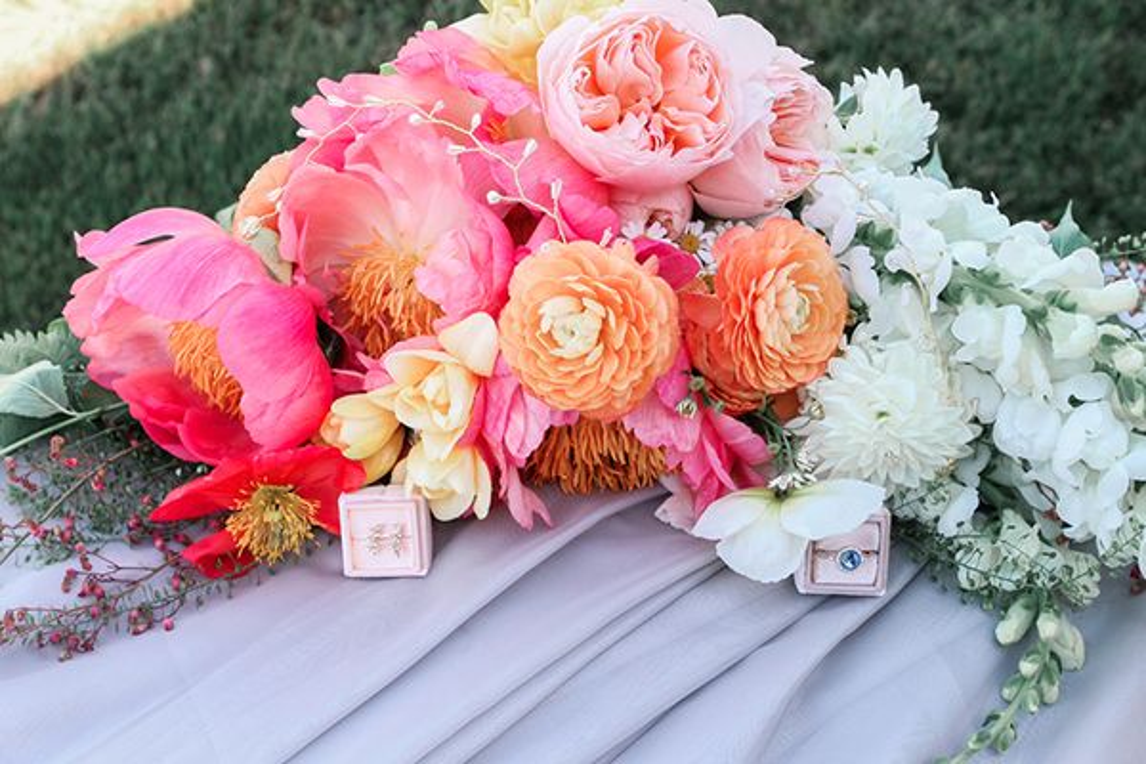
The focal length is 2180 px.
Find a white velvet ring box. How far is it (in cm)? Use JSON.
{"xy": [850, 560], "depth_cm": 116.8}
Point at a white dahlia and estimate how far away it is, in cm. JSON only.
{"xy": [887, 417], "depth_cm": 113.0}
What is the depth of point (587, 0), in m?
1.184
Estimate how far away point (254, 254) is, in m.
1.161
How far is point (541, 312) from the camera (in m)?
1.075
